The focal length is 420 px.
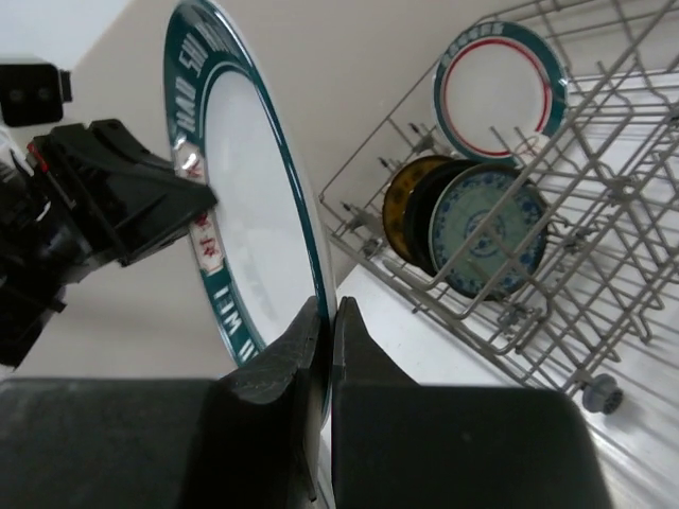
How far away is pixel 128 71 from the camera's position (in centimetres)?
58.0

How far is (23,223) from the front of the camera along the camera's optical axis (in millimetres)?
307

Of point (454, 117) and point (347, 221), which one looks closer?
point (454, 117)

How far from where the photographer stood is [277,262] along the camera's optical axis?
22.0 cm

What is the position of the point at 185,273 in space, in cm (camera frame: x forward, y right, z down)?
(70.2, -27.6, 3.6)

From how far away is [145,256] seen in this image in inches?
11.59

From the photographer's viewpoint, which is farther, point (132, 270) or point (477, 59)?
point (132, 270)

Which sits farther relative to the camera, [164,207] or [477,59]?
[477,59]

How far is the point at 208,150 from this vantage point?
0.244 metres

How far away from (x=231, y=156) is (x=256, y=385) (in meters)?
0.178

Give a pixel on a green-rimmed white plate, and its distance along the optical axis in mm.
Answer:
[499, 89], 581 mm

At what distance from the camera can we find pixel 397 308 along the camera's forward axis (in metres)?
0.647

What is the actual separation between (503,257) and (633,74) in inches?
13.53

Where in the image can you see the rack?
(610,159)

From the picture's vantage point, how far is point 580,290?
1.453 ft

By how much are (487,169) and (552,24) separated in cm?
33.5

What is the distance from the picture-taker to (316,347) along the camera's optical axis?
97 millimetres

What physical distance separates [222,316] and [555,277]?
1.218ft

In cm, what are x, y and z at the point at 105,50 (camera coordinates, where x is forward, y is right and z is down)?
(56.5, -33.4, -27.6)
